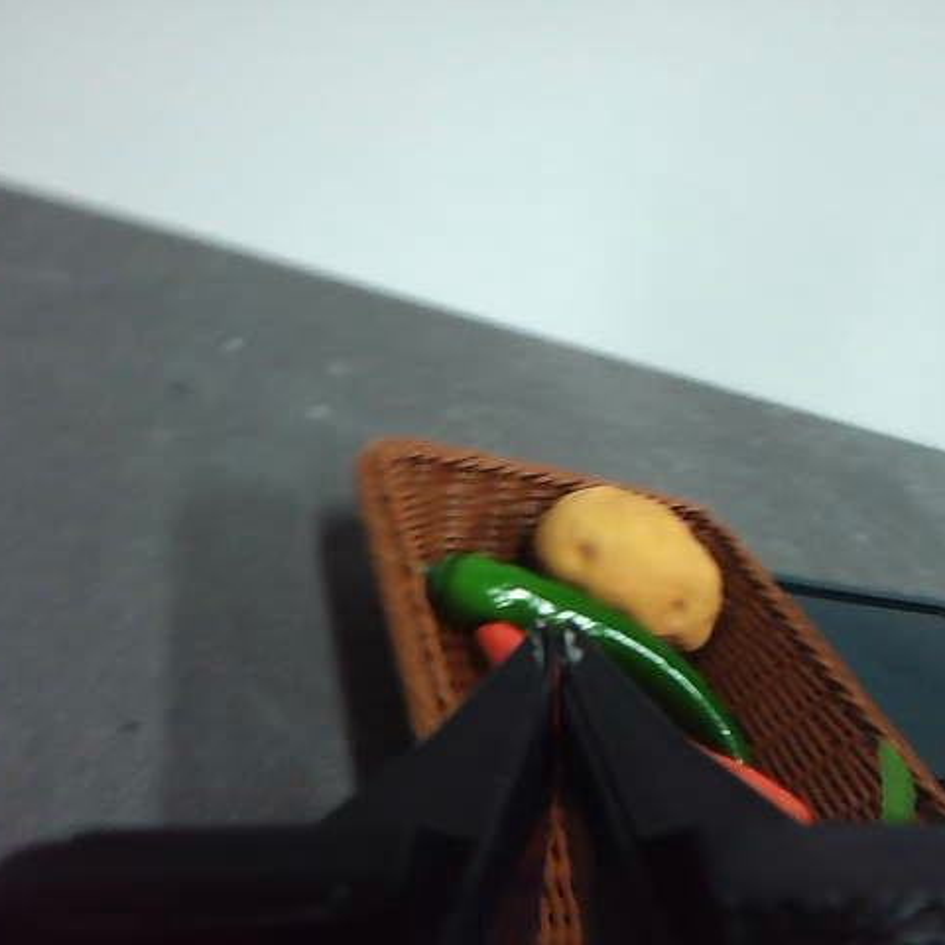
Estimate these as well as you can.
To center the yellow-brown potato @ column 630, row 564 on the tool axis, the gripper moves 3.1 cm to the right and 9.4 cm down.
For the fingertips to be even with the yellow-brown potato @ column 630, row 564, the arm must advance 22.1 cm.
